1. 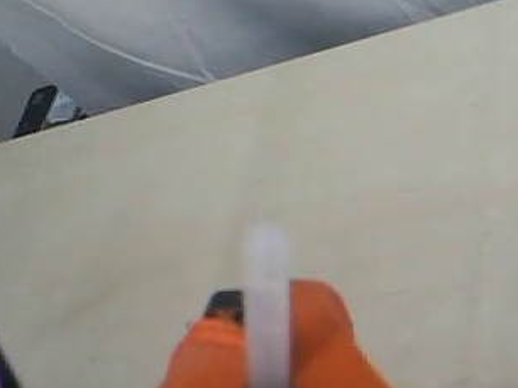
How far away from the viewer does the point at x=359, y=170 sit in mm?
roughly 568 mm
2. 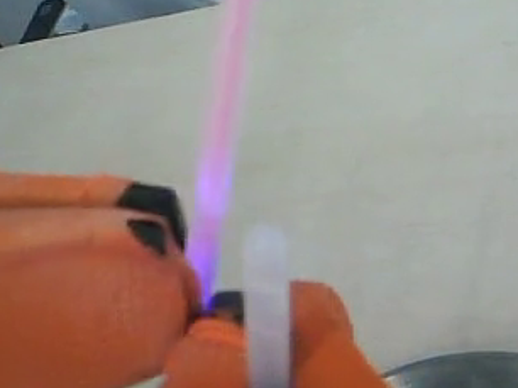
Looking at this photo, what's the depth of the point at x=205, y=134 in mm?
roughly 628 mm
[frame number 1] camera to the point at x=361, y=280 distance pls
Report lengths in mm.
roughly 514 mm
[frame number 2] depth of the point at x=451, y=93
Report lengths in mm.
roughly 534 mm
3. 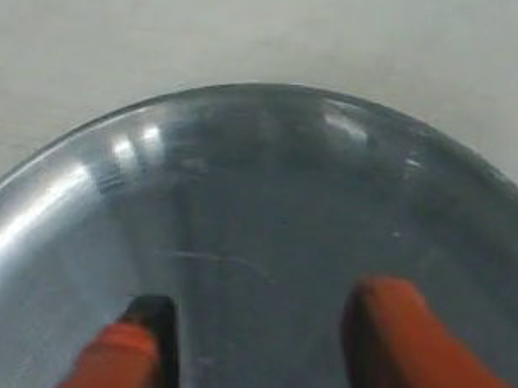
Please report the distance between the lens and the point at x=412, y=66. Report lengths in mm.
roughly 306 mm
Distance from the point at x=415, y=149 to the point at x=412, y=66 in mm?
roughly 41 mm
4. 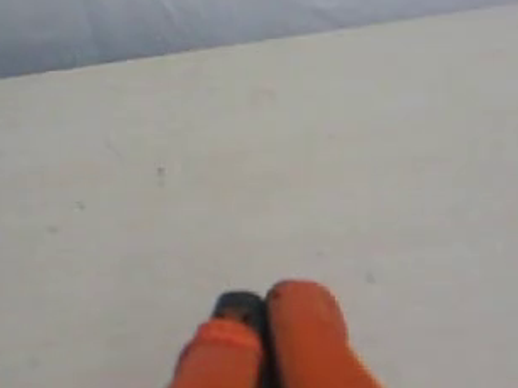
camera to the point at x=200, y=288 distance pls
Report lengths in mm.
roughly 486 mm
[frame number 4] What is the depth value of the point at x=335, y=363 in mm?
roughly 97 mm
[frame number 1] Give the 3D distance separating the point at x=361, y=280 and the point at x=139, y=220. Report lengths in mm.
roughly 220 mm
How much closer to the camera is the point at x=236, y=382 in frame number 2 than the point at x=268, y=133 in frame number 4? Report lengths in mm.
508 mm
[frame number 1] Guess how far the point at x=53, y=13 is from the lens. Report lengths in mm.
roughly 764 mm
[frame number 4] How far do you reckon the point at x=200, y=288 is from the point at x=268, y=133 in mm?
roughly 156 mm
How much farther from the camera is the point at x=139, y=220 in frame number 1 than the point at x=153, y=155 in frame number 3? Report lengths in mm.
366 mm
